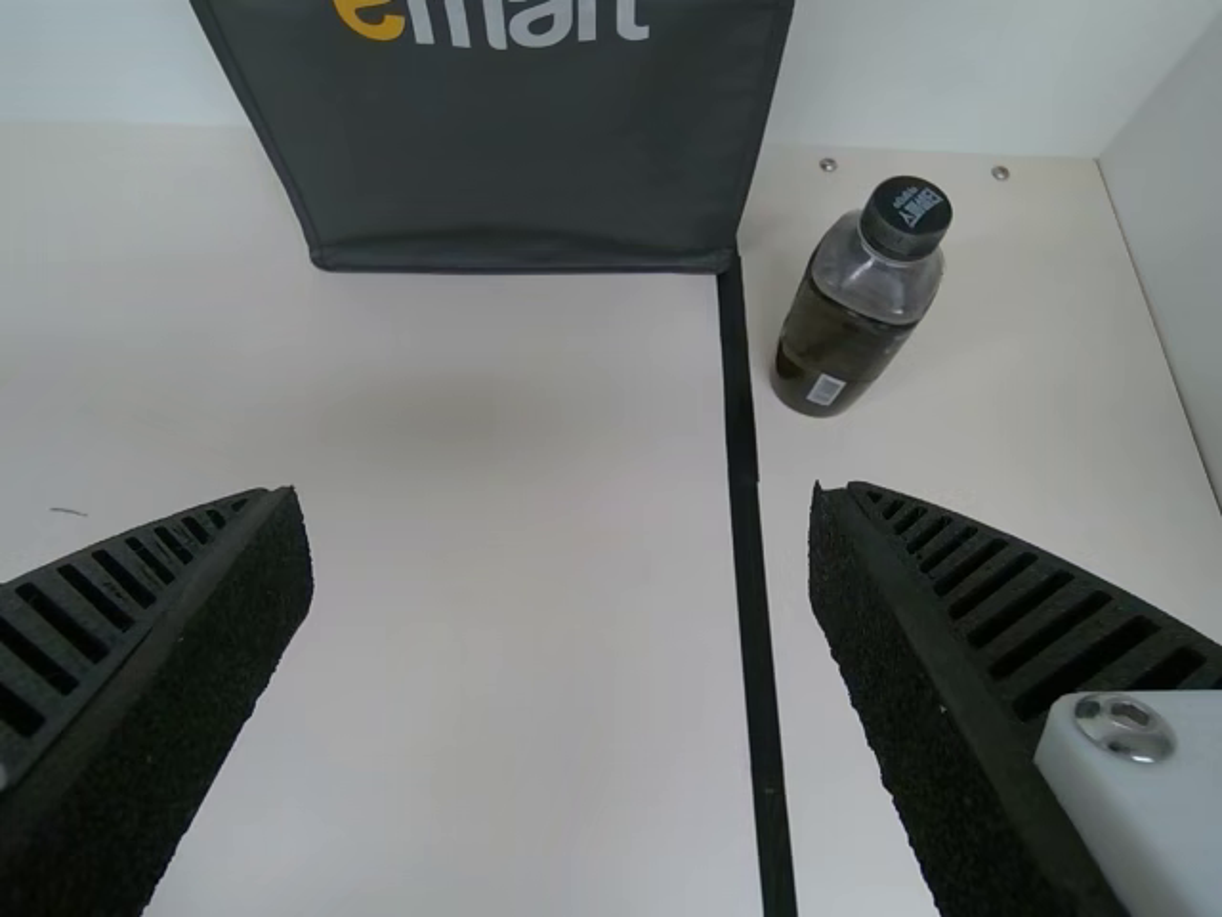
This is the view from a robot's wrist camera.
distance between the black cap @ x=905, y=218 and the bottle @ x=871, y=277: 34 mm
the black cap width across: 38 mm
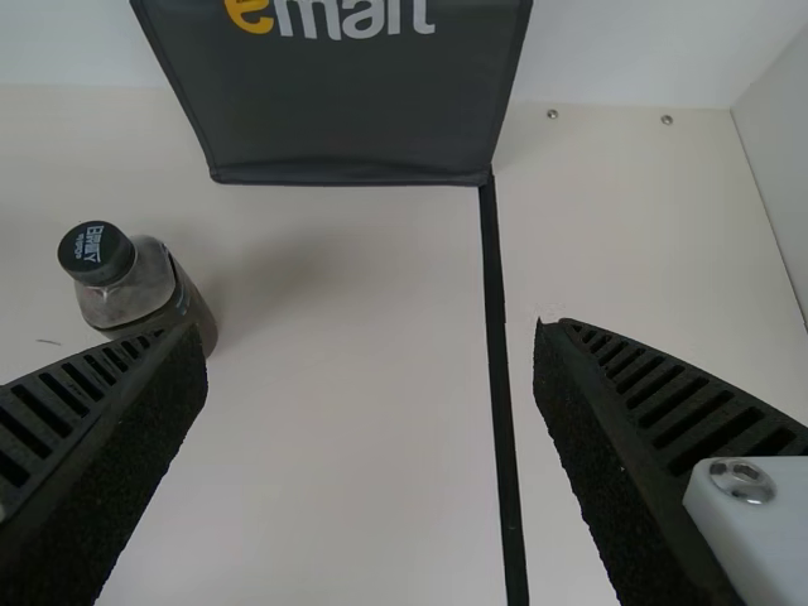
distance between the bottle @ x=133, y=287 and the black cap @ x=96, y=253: 33 mm
